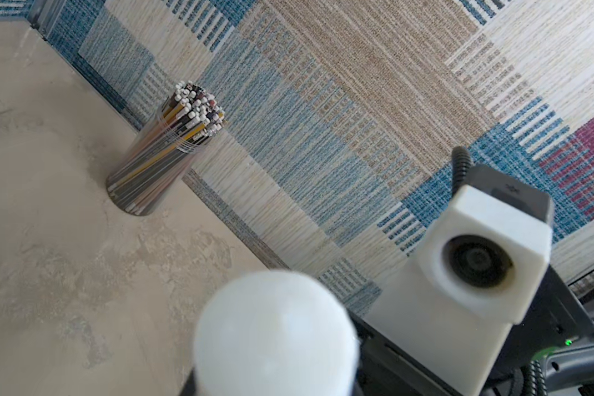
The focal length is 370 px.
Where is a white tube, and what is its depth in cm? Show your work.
Location: (276, 345)
Edges: (196, 385), (351, 385)
Span in the image = 351 − 196 = 155 px
Physical span ≈ 2.2 cm
Distance = focal length × physical span / span in the image = 370 × 2.2 / 155 = 5.3 cm
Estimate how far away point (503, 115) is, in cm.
56.7
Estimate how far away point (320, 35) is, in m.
0.601
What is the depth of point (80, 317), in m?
0.407
